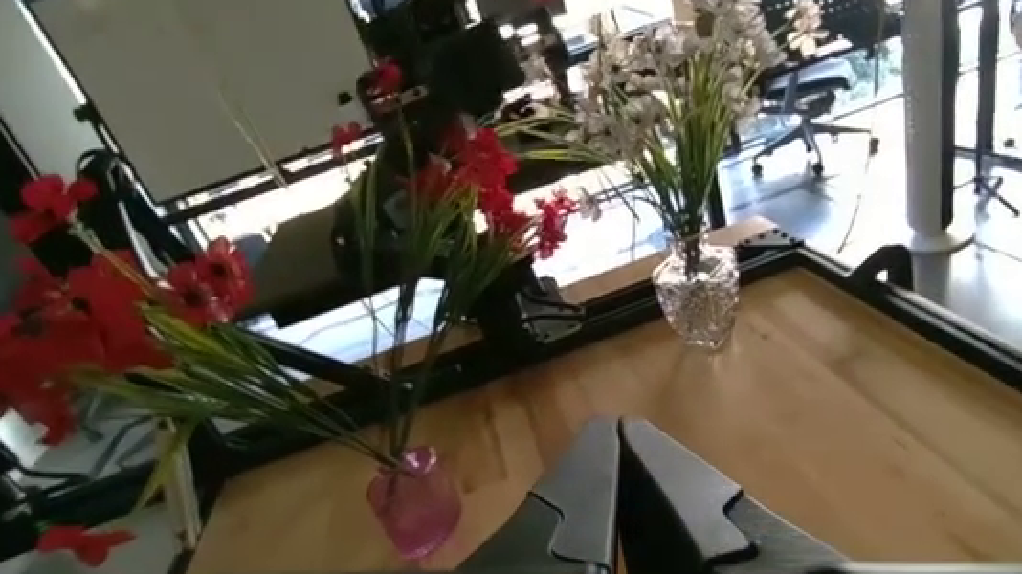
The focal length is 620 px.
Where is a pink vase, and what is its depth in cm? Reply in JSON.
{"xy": [412, 490], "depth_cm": 50.5}
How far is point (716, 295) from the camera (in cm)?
62.6
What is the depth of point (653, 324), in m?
0.74
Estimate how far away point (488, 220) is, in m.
0.58
